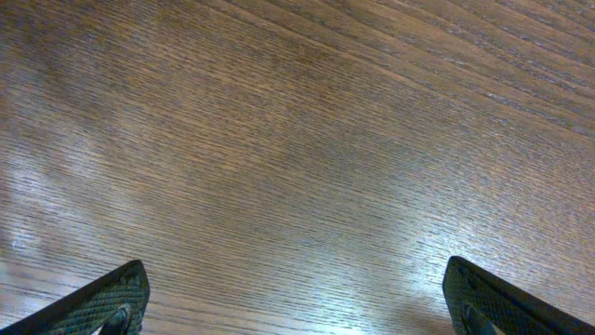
Q: distance between point column 315, row 214 and point column 56, row 110 (inches)? Tell me briefly. Looks like 4.8 inches.
distance camera point column 493, row 178
I need it in inches. Tell me briefly. 5.6 inches or so.
Say how much deeper point column 356, row 258 sits than point column 56, row 110. I need it in inches. Tell me briefly. That's about 1.2 inches.
